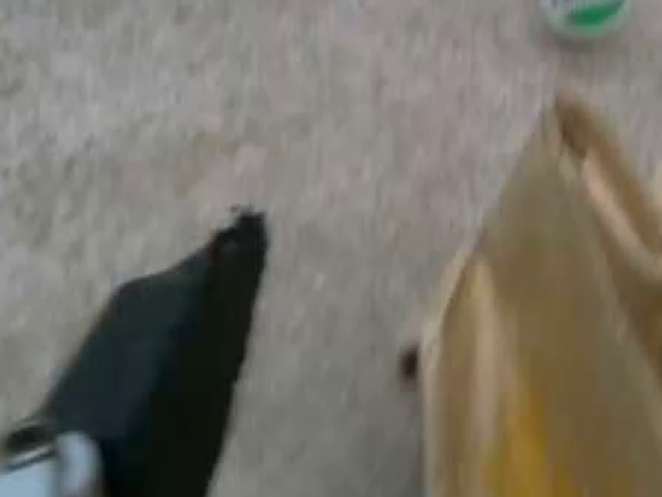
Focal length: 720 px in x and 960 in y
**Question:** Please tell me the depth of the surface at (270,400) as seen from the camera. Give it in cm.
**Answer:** 20.6 cm

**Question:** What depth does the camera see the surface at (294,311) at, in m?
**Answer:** 0.217 m

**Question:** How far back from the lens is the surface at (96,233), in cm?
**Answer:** 23.8 cm

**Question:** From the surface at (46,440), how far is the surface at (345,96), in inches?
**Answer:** 7.3 in

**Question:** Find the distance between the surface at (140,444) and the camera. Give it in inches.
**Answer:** 3.2 in

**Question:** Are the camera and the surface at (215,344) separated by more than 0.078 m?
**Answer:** yep

